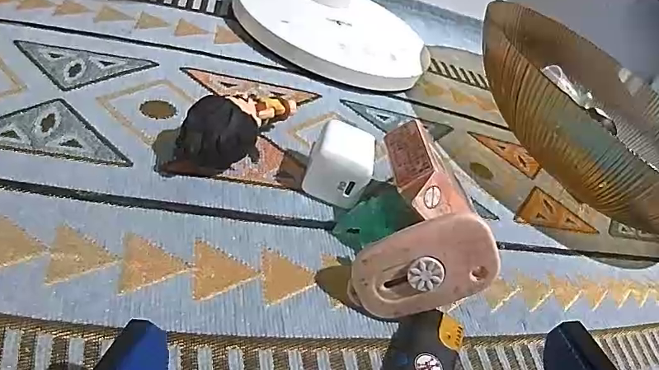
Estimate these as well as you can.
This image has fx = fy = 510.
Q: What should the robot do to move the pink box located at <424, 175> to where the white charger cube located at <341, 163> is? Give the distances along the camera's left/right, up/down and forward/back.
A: left by 1.3 inches, up by 0.2 inches and forward by 0.6 inches
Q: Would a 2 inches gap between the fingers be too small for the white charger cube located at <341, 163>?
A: no
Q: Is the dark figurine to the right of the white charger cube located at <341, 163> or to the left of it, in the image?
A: left
